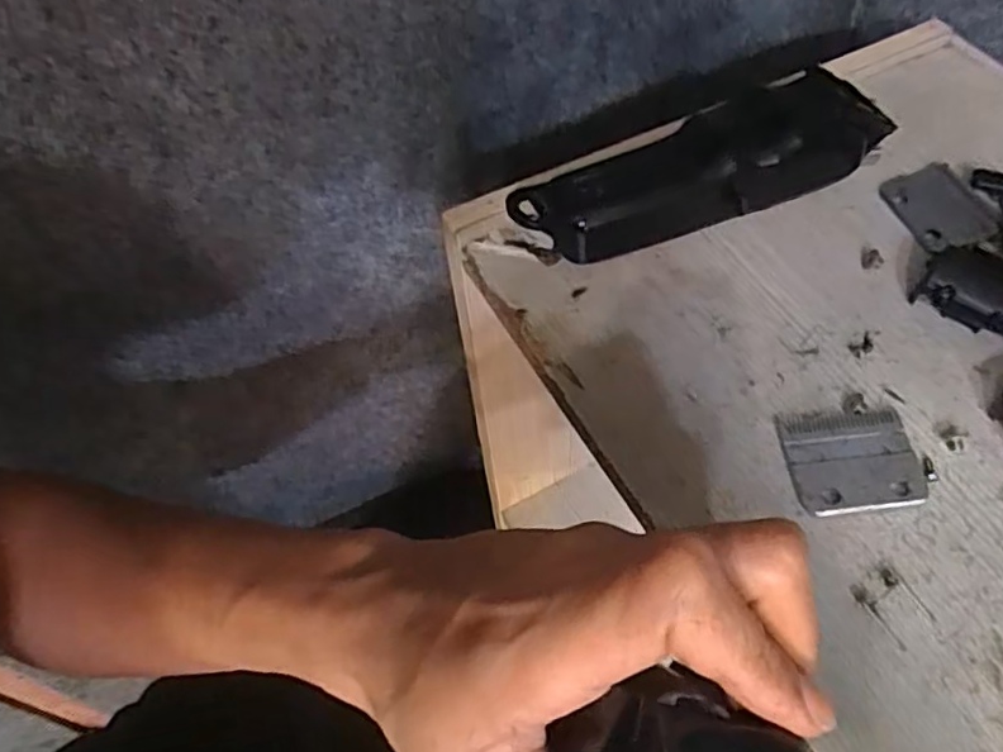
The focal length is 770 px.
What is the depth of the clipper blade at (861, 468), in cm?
28.0
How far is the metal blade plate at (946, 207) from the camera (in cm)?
35.0
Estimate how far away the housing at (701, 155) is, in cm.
32.9
